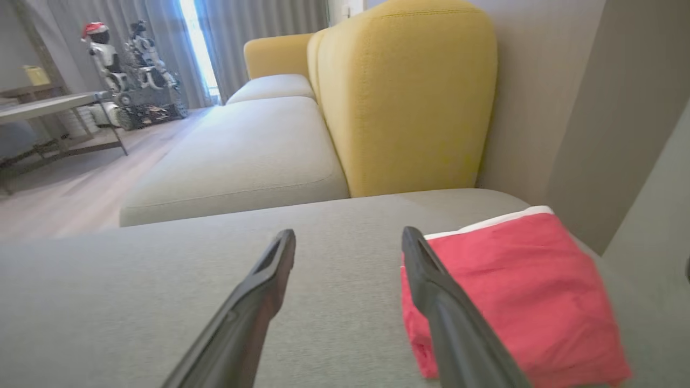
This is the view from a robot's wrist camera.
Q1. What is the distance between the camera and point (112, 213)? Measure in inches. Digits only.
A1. 50.3

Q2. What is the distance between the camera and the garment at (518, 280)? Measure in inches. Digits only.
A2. 9.0

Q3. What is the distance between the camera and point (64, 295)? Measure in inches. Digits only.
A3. 12.4

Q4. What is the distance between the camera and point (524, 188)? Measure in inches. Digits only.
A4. 20.5

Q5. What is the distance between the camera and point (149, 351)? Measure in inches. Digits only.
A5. 9.7

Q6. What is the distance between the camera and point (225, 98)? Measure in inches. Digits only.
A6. 133.5

